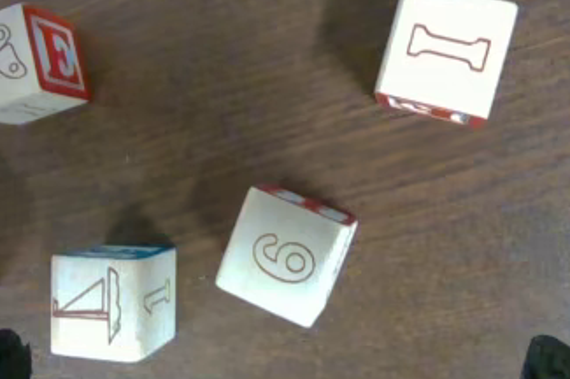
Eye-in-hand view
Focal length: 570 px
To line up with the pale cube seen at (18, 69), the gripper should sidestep left.
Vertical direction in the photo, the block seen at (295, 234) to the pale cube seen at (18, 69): up.
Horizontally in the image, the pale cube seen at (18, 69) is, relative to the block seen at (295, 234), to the left.
